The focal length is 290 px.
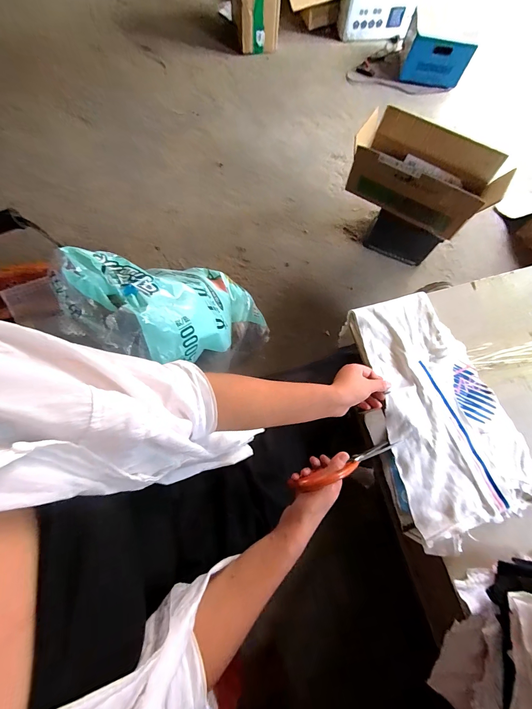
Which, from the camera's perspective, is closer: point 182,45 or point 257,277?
point 257,277

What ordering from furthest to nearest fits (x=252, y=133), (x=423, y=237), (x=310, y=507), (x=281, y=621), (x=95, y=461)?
(x=252, y=133) → (x=423, y=237) → (x=281, y=621) → (x=310, y=507) → (x=95, y=461)

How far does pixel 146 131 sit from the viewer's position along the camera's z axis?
4.420 ft

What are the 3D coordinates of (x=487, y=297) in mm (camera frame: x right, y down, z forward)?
(444, -113, 585)

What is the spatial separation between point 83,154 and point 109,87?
429 mm

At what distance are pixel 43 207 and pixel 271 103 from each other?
1110mm

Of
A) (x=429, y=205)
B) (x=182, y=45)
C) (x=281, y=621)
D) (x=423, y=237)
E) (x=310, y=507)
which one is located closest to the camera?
(x=310, y=507)

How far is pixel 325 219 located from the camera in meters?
1.14

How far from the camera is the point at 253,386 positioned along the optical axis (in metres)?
0.41

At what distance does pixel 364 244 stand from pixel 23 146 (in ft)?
5.19

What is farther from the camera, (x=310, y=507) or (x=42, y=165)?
(x=42, y=165)

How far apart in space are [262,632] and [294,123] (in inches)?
69.14

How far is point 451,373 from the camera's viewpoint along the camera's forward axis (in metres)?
0.53

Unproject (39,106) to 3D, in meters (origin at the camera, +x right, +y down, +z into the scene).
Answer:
(-1.025, -1.119, 1.320)

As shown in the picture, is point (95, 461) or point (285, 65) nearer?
point (95, 461)

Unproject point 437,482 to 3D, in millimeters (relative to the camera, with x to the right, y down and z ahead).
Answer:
(280, 209, 478)

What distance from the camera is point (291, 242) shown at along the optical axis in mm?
1124

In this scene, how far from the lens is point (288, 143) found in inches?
48.62

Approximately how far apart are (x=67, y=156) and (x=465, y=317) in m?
1.64

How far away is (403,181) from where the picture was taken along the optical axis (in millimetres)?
823

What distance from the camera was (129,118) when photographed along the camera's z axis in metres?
1.34

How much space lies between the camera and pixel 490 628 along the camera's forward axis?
0.39m

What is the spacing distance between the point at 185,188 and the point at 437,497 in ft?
4.65
